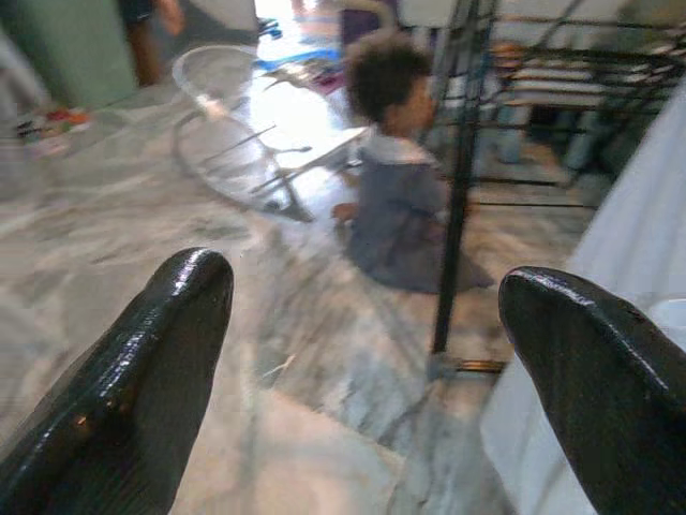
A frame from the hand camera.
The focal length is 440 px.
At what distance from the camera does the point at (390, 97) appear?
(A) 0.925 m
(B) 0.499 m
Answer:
(A) 0.925 m
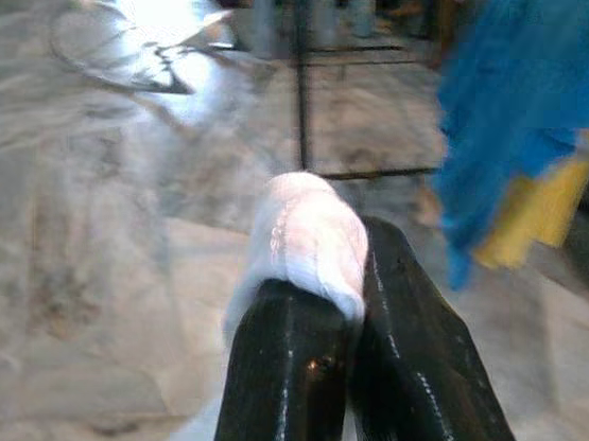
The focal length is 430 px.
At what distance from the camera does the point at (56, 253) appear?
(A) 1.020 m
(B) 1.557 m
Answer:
(A) 1.020 m
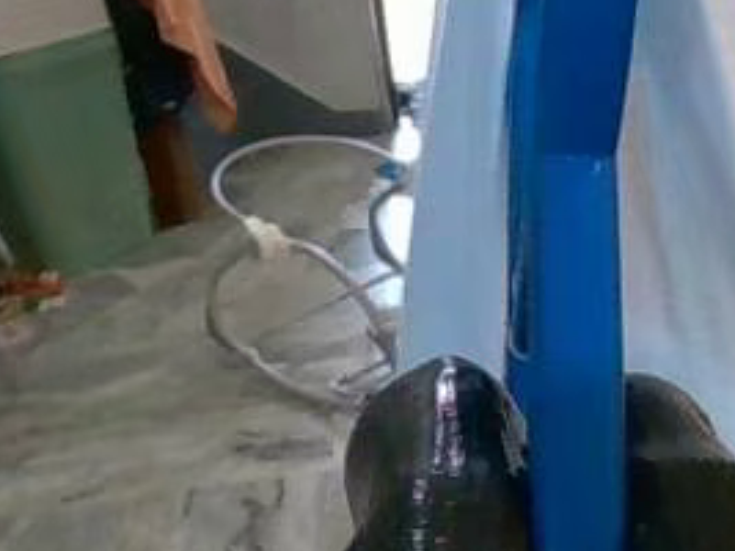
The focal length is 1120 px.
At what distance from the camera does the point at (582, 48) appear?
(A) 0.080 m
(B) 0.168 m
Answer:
(A) 0.080 m
